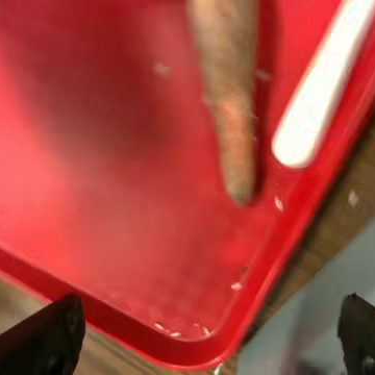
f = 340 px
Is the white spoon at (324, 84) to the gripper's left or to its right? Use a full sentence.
Compared with the jaws, the white spoon at (324, 84) is off to the right.
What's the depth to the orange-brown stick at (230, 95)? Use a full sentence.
The camera sees the orange-brown stick at (230, 95) at a depth of 17.9 centimetres.
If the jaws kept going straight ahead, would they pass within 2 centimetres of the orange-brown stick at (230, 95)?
no
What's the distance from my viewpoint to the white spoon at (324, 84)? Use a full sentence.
Looking through the camera, the white spoon at (324, 84) is about 16.9 centimetres away.
